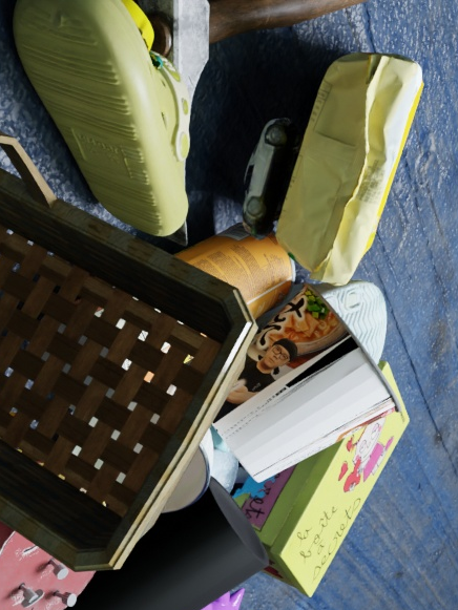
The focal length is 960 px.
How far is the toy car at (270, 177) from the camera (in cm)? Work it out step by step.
Edges: (284, 118), (250, 234)
True span ~ 8.9 cm
Span in the image = sqrt((284 - 250)**2 + (234 - 118)**2) = 121 px
Distance from the camera = focal length * true span / span in the image = 960 * 8.9 / 121 = 70.6 cm
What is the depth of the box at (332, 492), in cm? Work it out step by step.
Edges: (405, 410), (302, 592)
True span ~ 20.8 cm
Span in the image = sqrt((405 - 302)**2 + (592 - 410)**2) = 209 px
Distance from the camera = focal length * true span / span in the image = 960 * 20.8 / 209 = 95.5 cm
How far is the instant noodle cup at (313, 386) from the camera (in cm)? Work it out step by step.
Edges: (214, 425), (384, 337)
True span ~ 14.9 cm
Span in the image = sqrt((384 - 214)**2 + (425 - 337)**2) = 191 px
Distance from the camera = focal length * true span / span in the image = 960 * 14.9 / 191 = 74.9 cm
